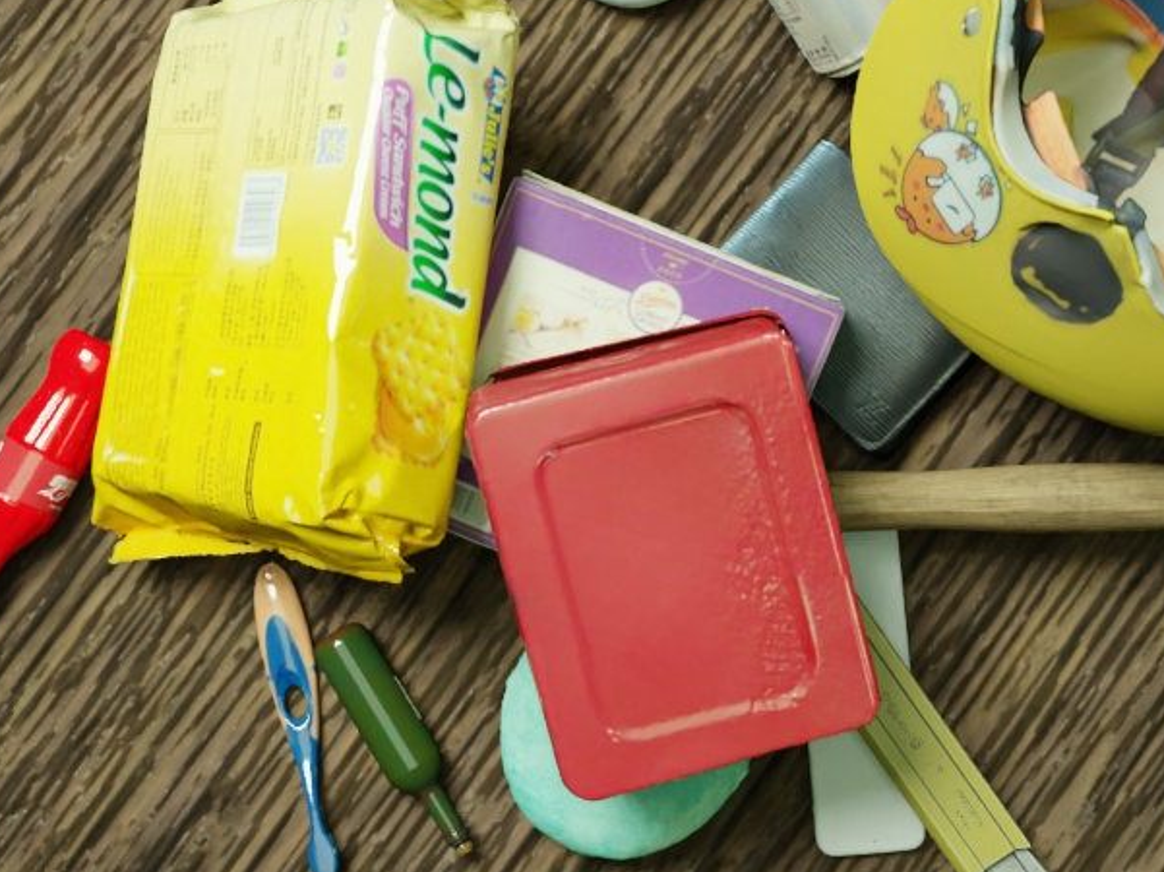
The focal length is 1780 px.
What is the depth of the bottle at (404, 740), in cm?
73.5
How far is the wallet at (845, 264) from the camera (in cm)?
75.1
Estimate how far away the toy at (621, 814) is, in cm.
73.3
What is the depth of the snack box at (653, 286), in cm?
72.5
